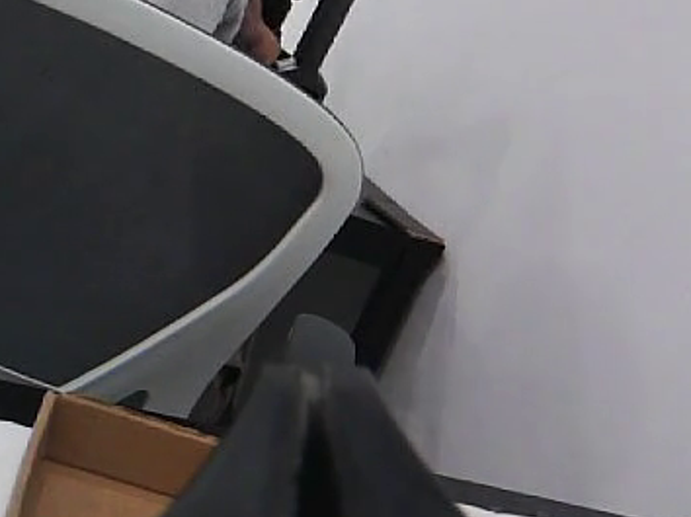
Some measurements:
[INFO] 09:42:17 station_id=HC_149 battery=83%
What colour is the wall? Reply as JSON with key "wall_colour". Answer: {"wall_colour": "white"}
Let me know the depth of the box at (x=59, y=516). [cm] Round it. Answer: 51 centimetres
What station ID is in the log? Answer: HC_149
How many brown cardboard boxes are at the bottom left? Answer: There is one brown cardboard box at the bottom left.
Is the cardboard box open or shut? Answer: Open at the top
